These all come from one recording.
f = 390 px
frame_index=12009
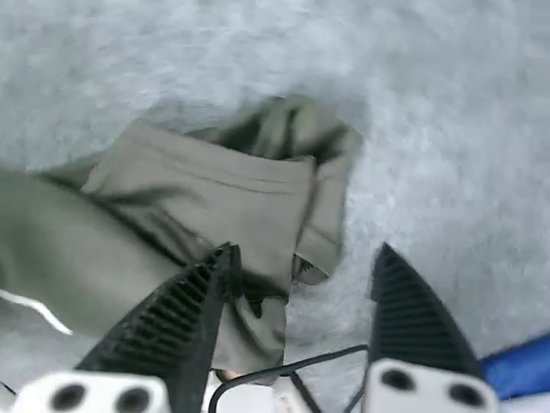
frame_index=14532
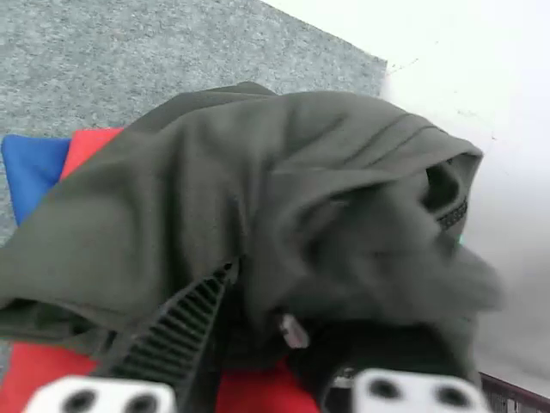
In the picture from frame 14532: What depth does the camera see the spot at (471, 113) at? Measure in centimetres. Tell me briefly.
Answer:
29.9 centimeters, roughly.
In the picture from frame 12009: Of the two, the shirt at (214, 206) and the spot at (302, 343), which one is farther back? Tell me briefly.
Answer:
The spot at (302, 343) is farther.
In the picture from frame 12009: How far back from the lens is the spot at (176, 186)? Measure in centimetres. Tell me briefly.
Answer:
I'd say 21.0 centimeters.
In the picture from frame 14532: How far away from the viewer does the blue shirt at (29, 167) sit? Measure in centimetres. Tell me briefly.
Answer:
Around 17.6 centimeters.
